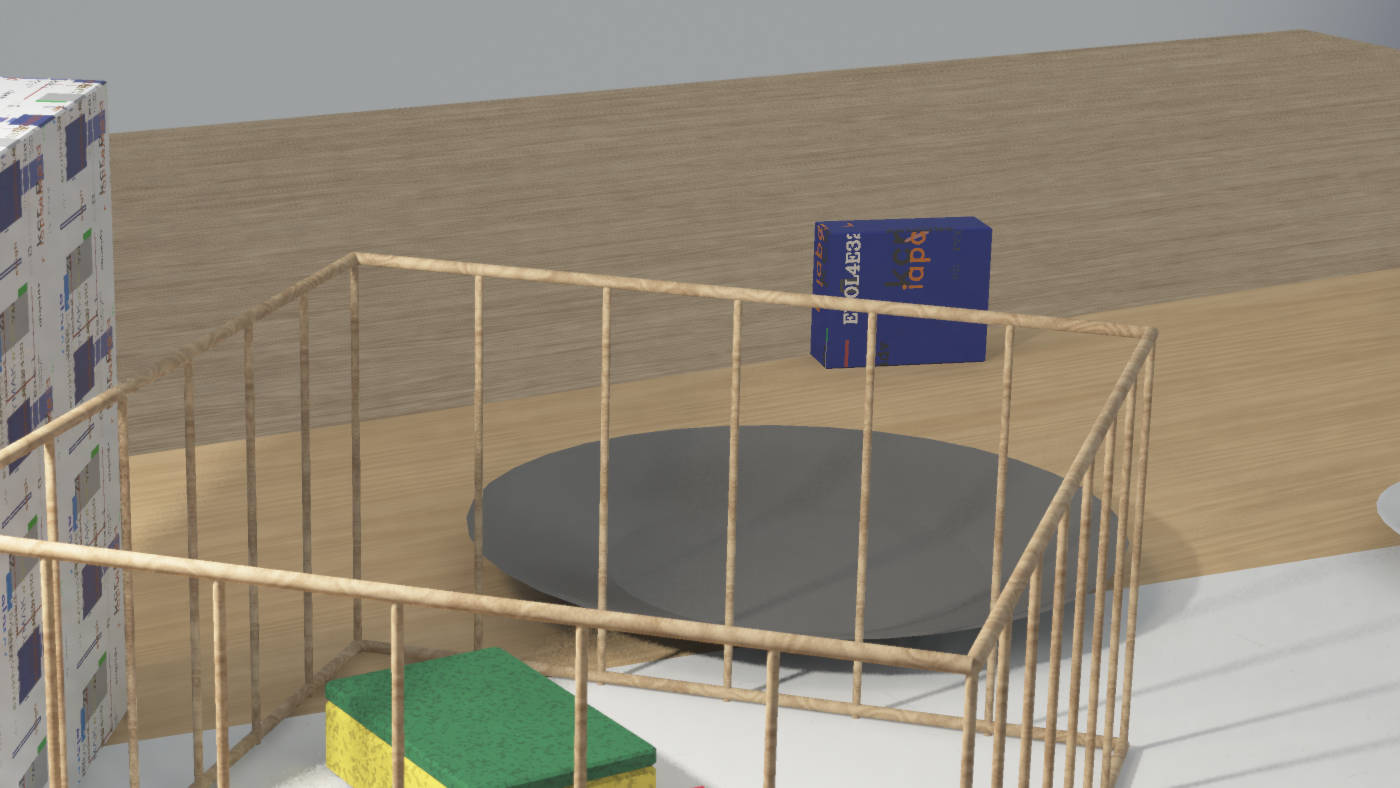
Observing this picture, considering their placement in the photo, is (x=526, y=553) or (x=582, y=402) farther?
(x=582, y=402)

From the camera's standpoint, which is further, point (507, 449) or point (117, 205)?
point (117, 205)

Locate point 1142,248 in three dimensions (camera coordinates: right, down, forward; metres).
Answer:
(0.739, -0.243, 4.854)

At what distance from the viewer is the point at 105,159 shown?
37.92 inches

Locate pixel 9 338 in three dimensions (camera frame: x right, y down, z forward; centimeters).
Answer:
(-20.5, -1.6, 86.2)

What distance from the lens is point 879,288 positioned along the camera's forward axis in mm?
1468

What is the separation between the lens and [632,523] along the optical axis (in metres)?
1.218

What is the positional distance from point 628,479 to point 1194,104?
16.595ft

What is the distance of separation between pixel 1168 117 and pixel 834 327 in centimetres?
464.9

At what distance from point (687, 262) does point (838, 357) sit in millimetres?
3215

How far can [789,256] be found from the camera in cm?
473.8

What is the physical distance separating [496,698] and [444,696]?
0.017 m

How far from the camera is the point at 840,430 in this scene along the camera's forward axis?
1293 millimetres

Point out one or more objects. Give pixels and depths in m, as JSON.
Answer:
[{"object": "plate", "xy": [782, 529], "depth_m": 1.218}]

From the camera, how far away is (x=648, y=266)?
15.253 ft

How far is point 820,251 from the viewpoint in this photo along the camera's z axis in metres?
1.472

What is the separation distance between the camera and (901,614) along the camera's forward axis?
44.25 inches

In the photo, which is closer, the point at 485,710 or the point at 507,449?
the point at 485,710
